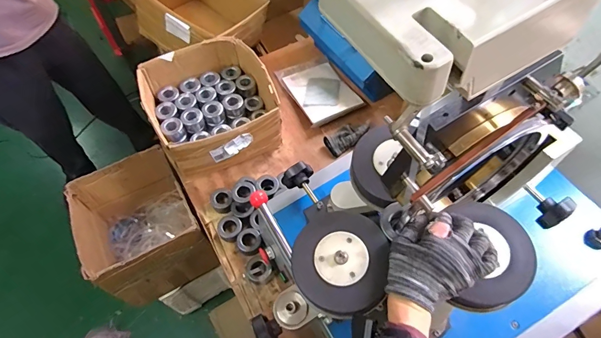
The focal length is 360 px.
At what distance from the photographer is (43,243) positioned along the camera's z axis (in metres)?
1.600

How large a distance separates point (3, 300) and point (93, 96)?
36.82 inches

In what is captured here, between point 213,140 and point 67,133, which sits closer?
point 213,140

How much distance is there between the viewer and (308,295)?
46.3 cm

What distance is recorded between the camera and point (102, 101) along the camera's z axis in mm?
1429

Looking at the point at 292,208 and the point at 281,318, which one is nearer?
the point at 281,318

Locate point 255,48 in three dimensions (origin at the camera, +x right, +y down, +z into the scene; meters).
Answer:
(-0.168, -0.451, 1.336)

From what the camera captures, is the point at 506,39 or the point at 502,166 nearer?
the point at 506,39

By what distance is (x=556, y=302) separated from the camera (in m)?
0.613

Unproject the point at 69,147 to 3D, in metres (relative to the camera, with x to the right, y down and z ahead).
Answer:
(-0.912, -0.084, 1.411)

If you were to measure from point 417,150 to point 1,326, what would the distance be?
71.70 inches

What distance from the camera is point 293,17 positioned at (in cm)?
155.9

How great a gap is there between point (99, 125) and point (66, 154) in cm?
45.8

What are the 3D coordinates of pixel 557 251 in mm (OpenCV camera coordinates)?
(470, 151, 654)

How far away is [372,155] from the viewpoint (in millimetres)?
540

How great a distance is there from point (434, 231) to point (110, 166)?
3.100 feet

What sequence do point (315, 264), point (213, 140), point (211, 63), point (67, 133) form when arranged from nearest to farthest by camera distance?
1. point (315, 264)
2. point (213, 140)
3. point (211, 63)
4. point (67, 133)

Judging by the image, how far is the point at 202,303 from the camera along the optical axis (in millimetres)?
1410

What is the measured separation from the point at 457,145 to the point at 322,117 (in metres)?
0.683

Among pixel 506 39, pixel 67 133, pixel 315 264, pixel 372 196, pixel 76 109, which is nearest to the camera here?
pixel 506 39

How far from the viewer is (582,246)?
65.3 centimetres

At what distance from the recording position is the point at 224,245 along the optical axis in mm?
903

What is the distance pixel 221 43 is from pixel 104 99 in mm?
667
